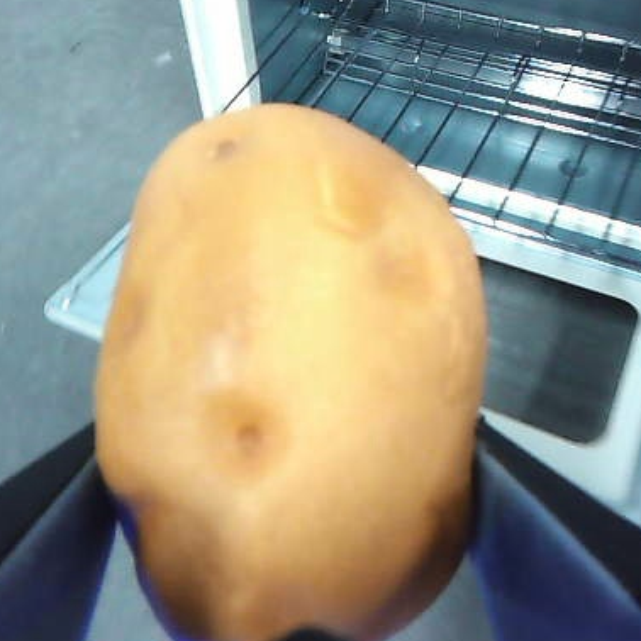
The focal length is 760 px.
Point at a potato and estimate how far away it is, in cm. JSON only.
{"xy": [297, 382], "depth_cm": 8.9}
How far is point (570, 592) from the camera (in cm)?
9.2
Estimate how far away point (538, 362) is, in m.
0.39
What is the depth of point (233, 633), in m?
0.09
